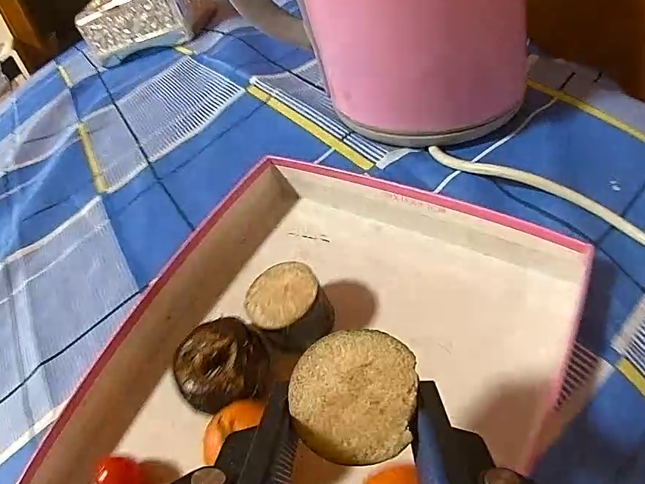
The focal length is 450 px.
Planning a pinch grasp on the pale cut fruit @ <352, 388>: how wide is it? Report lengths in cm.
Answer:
3.0 centimeters
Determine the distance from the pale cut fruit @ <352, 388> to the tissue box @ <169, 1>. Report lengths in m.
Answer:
0.559 meters
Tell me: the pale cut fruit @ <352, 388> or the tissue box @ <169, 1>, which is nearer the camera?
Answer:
the pale cut fruit
